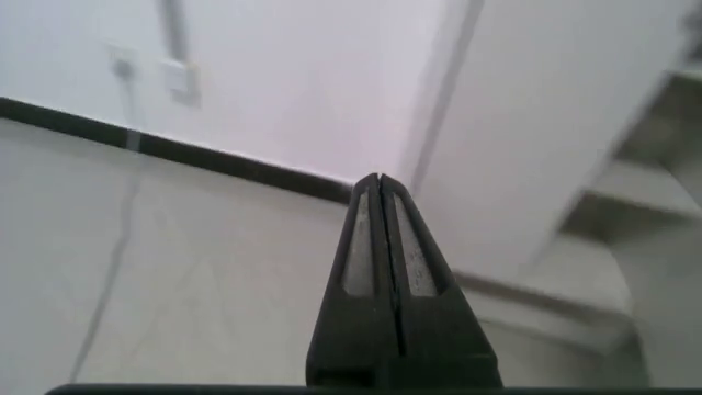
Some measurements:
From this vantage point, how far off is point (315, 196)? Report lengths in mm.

856 millimetres.

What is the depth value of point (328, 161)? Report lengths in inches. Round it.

32 inches.

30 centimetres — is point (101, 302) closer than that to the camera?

No.

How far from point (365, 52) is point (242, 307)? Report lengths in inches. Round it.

21 inches.

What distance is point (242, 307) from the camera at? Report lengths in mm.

654 millimetres.

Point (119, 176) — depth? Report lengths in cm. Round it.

83 centimetres.

